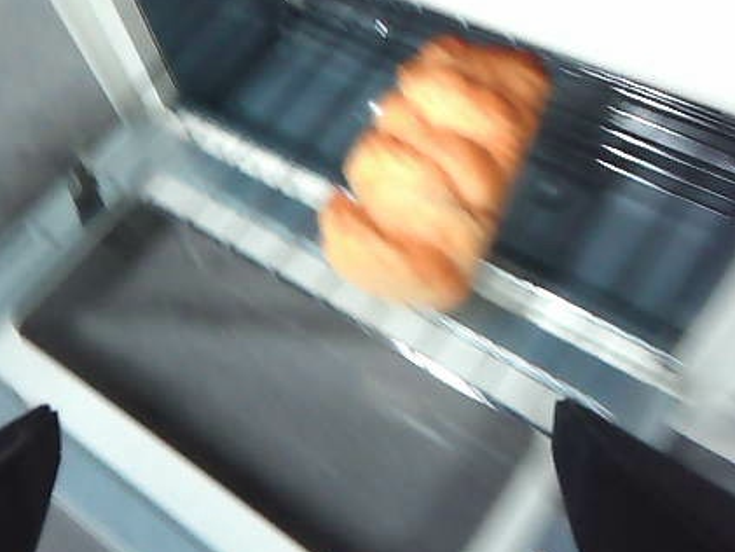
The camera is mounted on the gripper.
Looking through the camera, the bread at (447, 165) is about 274 mm away.
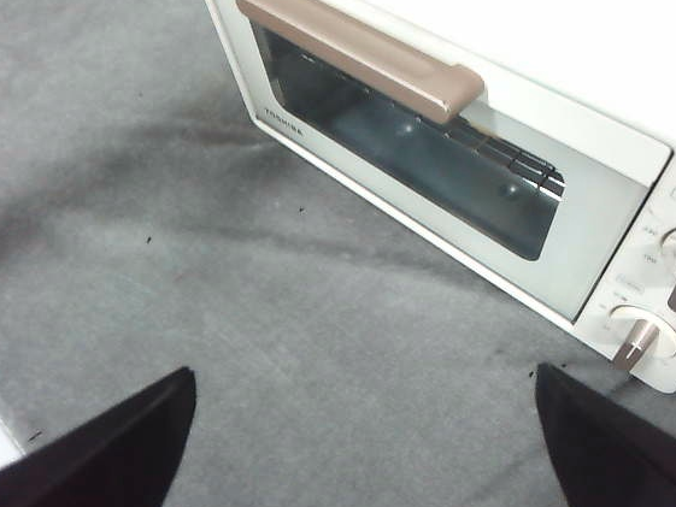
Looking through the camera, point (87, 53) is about 589 mm away.
